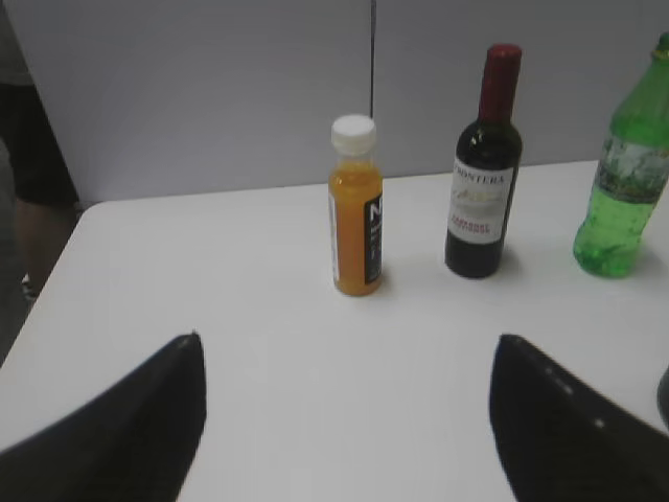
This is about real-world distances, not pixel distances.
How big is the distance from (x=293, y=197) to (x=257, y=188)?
50 millimetres

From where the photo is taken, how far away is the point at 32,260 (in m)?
1.003

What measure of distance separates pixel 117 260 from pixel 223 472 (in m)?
0.276

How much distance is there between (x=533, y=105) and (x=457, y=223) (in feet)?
0.836

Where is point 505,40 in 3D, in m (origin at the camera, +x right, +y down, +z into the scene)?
(0.200, -0.226, 0.605)

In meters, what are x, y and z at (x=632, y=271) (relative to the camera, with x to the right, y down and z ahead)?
(0.312, 0.039, 0.543)

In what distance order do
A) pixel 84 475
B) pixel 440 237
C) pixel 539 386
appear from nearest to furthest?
pixel 84 475 → pixel 539 386 → pixel 440 237

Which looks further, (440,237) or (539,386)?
(440,237)

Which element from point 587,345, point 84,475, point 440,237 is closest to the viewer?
point 84,475

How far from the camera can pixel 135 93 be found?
572 millimetres

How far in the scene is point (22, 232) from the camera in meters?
0.987

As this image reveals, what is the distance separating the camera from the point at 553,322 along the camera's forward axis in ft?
1.595

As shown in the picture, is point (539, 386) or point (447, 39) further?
point (447, 39)

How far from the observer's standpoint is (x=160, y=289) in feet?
1.709

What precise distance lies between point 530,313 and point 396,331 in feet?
0.434

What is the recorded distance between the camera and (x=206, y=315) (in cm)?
49.3

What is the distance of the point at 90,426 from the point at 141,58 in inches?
21.49

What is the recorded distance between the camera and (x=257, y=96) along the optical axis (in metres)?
0.595

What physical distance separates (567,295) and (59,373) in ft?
1.556

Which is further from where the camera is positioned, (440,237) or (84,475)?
(440,237)

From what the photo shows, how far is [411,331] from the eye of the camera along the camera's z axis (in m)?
0.478

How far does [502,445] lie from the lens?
113 millimetres

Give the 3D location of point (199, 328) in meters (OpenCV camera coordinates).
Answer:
(-0.126, 0.088, 0.480)
